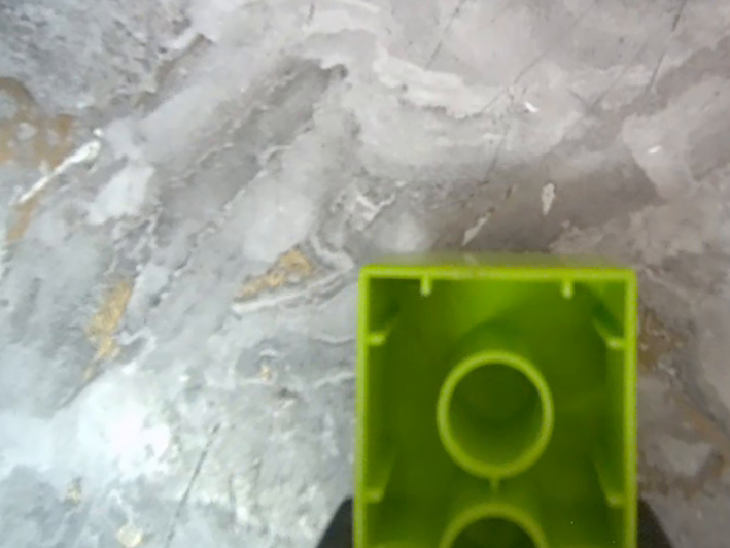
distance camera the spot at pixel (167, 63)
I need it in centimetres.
11.3
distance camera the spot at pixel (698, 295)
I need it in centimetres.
9.8
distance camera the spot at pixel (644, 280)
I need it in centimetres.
9.9
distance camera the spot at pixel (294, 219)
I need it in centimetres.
11.1
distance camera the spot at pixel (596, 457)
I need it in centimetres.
7.7
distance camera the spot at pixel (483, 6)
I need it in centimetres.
10.1
